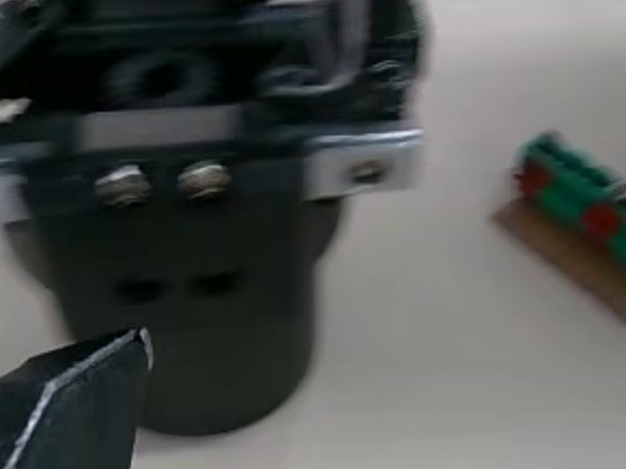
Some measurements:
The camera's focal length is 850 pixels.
Query: Is point (57, 384) nearer the camera than point (48, 226), or is it the reverse? Tell me briefly.
Result: Of the two, point (57, 384) and point (48, 226), the one nearest the camera is point (57, 384).
Query: When you look at this photo, can you tell me which of the two, point (183, 72) or point (300, 431), is positioned farther away from the camera that took it? Tell me briefly.
Result: Checking point (183, 72) against point (300, 431), the farther from the camera turns out to be point (300, 431).
Query: How far is point (379, 9) located from point (300, 431)? Roughly is fine. Tell me briefly.
Result: Point (379, 9) and point (300, 431) sit about 8 centimeters from each other.
Query: Any idea how far point (48, 226) is from point (289, 373)? Roughly is fine. Tell me briefly.
Result: The straight-line distance between point (48, 226) and point (289, 373) is 6 centimeters.
Query: I'm wondering how far point (57, 384) is from point (183, 72). Roughly is fine. Tell me briefly.
Result: As the crow flies, point (183, 72) to point (57, 384) is 6 centimeters.
Query: What depth would a depth sensor at the camera report for point (379, 9)? Roughly is fine. Tell me briefly.
Result: Point (379, 9) has a depth from the camera of 10 centimeters.
